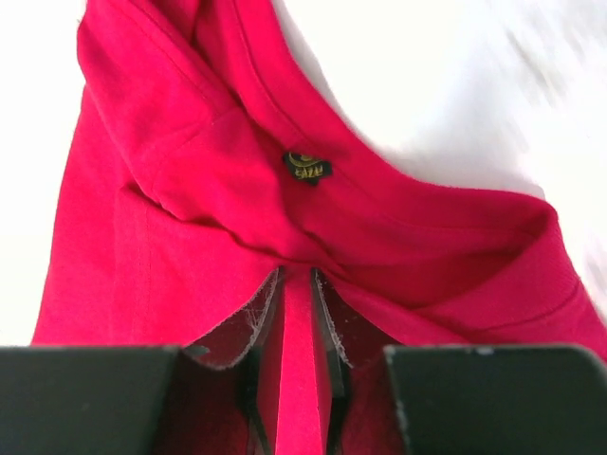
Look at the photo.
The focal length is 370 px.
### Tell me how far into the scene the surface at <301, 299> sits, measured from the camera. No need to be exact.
Around 15 centimetres.

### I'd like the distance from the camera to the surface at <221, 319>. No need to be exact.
The depth is 17 centimetres.

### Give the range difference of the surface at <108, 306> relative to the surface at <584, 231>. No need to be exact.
11 centimetres behind.

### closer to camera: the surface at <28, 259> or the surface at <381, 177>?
The surface at <381, 177> is closer.

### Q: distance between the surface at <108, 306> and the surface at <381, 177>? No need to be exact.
About 18 centimetres apart.

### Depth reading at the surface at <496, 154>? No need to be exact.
Somewhere near 11 centimetres.

